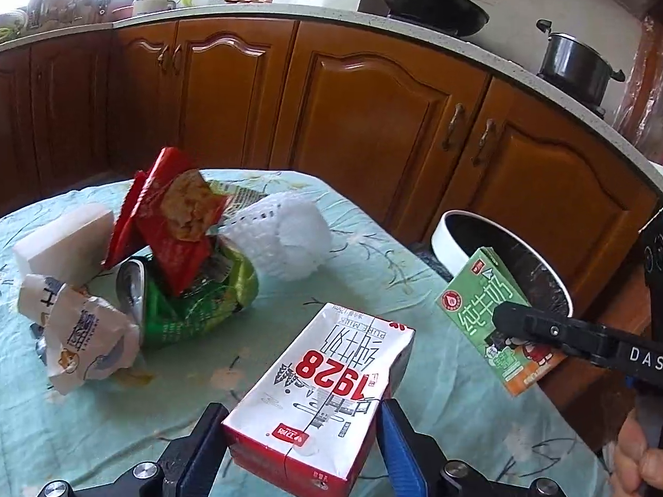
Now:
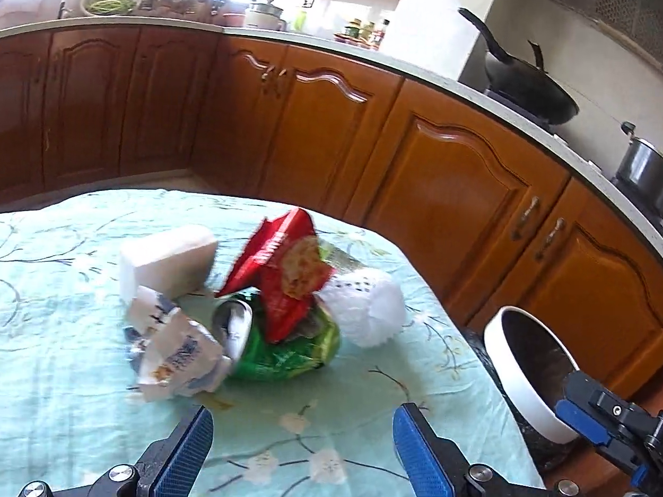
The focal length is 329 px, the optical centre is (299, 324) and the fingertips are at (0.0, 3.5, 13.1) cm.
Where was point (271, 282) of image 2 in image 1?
[156, 230]
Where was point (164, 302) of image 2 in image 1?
[52, 283]
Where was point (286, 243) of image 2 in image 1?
[156, 186]
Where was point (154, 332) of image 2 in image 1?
[46, 317]
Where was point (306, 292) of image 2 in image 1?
[204, 231]
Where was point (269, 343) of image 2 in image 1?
[173, 297]
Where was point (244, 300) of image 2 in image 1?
[139, 259]
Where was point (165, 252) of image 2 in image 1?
[56, 236]
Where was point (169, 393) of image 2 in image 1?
[80, 379]
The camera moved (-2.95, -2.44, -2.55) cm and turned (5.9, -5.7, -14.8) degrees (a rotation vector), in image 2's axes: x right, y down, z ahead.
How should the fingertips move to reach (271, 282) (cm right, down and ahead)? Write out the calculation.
Same point in image 1: (156, 230)
Lens distortion: too large to triangulate
Depth ≈ 20.0 cm
Right of the camera = (x - centre x) * depth / focal length = (271 - 299) * 20.0 / 329 = -1.7 cm
Down from the camera = (y - centre y) * depth / focal length = (282 - 324) * 20.0 / 329 = -2.6 cm
From the fingertips = (right, down, depth) - fingertips = (-1.7, -2.6, 20.0) - (0.0, 3.5, 13.1) = (-1.7, -6.1, 6.9) cm
Would closing now pinch that exact spot? no
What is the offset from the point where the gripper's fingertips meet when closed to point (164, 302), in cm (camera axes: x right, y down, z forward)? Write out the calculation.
Same point in image 1: (52, 283)
Lens distortion: too large to triangulate
Depth ≈ 17.0 cm
Right of the camera ≈ -7.5 cm
Down from the camera ≈ -1.2 cm
From the fingertips = (right, down, depth) - fingertips = (-7.5, -1.2, 17.0) - (0.0, 3.5, 13.1) = (-7.5, -4.7, 3.9) cm
Would closing now pinch that exact spot? no
